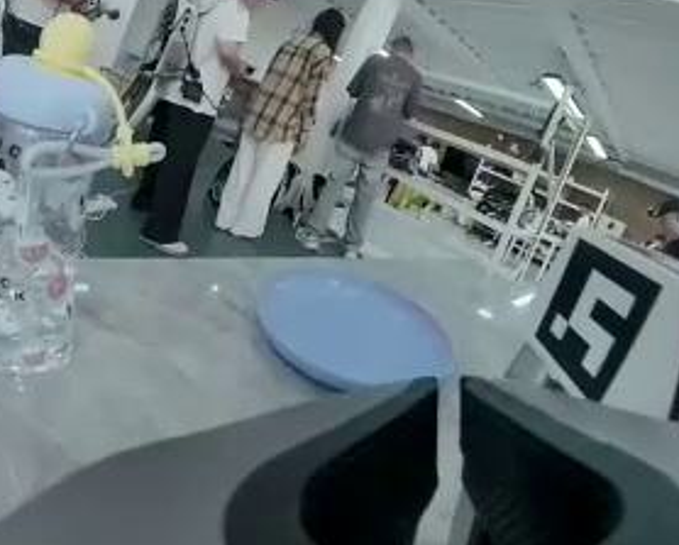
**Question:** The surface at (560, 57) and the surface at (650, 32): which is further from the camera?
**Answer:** surface at (560, 57)

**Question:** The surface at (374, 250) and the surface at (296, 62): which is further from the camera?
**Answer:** surface at (374, 250)

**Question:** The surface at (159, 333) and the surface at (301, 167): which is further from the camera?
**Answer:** surface at (301, 167)

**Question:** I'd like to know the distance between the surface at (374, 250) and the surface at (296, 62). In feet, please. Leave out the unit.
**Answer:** 5.6

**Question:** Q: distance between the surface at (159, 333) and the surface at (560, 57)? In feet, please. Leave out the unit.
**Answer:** 13.9

